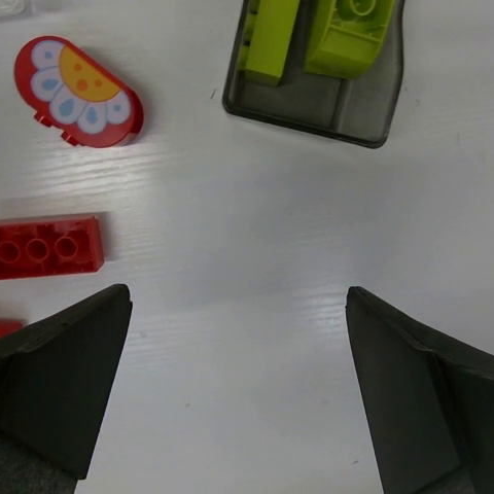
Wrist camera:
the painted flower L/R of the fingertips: left
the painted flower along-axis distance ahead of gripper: 10.6 centimeters
